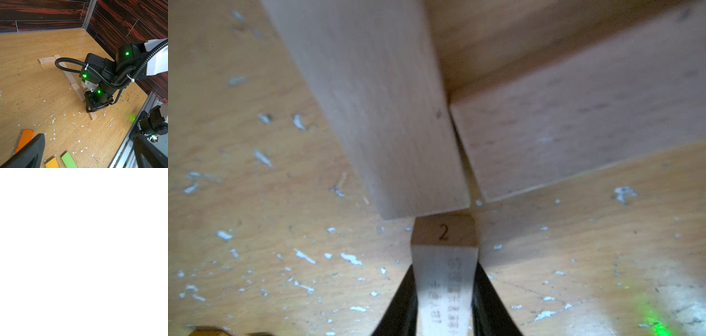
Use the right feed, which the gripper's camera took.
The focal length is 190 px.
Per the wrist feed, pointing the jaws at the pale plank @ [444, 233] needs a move up.
